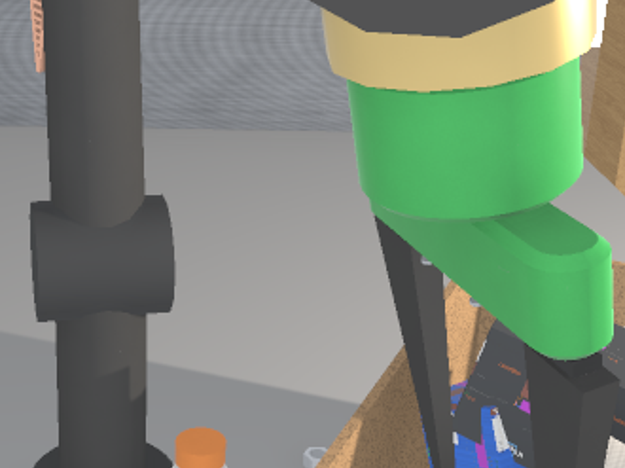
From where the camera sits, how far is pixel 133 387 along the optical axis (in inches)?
29.90

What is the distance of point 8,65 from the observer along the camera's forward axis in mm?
1610

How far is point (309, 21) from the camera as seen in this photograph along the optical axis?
5.358 ft

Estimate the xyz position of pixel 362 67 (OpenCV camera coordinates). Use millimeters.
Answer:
(15, -49, 333)

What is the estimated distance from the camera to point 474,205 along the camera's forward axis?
34.5cm

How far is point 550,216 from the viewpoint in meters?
0.348

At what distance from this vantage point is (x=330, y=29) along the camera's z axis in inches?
13.44

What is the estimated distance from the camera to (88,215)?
706 millimetres

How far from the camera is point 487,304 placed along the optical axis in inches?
14.33

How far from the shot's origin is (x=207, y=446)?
26.42 inches
